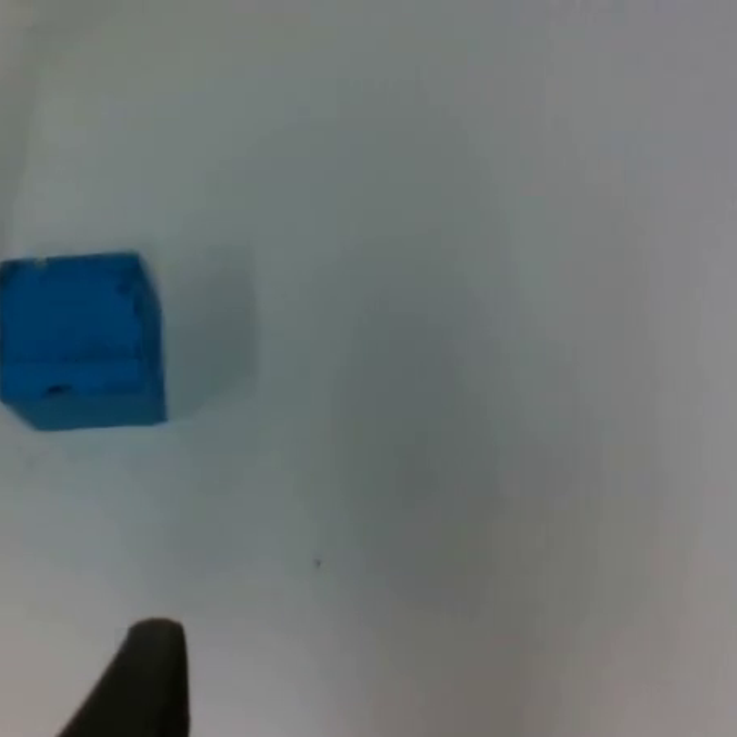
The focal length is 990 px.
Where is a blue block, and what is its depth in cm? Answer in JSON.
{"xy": [77, 317], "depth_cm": 33.1}
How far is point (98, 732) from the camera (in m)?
0.089
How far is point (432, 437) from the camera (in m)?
0.361
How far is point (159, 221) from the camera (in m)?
0.393
